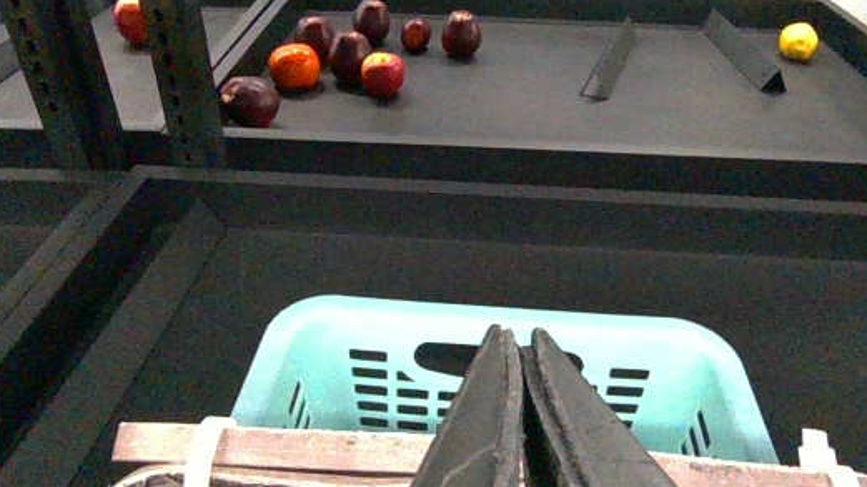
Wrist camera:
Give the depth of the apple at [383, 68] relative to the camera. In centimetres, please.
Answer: 115.4
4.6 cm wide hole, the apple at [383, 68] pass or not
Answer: no
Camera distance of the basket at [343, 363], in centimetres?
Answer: 43.2
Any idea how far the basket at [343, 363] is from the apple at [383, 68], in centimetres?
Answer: 80.1
